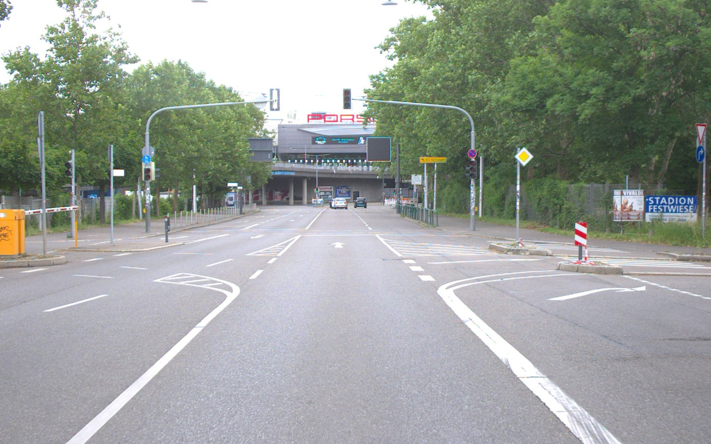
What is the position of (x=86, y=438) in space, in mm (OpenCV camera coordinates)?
(-1721, 1376, 8282)

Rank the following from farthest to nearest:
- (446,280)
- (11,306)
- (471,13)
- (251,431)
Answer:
(471,13) → (446,280) → (11,306) → (251,431)

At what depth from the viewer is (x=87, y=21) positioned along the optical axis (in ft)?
203

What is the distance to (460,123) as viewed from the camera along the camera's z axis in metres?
74.9

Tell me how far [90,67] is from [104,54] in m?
4.09

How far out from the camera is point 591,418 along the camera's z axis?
895 cm

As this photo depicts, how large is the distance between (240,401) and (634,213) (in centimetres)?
4172

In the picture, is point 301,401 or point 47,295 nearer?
point 301,401

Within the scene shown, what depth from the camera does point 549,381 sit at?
35.1ft

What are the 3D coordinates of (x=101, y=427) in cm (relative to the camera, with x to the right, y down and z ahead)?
(-167, 135, 851)

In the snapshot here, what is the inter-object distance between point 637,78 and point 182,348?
38513mm

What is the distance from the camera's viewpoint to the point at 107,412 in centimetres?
918

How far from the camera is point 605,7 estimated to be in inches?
1874

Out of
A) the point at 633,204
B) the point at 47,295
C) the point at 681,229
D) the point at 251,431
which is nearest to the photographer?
the point at 251,431

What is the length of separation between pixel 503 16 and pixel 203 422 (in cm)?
5828

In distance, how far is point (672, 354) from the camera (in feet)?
42.0

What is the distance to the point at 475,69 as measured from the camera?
65.2 metres

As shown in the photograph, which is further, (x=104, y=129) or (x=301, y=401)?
(x=104, y=129)

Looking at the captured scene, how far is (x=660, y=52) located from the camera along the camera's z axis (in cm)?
4491

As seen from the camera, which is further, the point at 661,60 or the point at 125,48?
the point at 125,48

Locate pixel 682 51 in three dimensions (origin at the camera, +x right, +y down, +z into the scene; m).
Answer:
(11.49, -5.94, 45.41)

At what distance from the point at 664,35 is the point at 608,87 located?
271cm

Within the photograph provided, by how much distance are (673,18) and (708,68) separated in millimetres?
2634
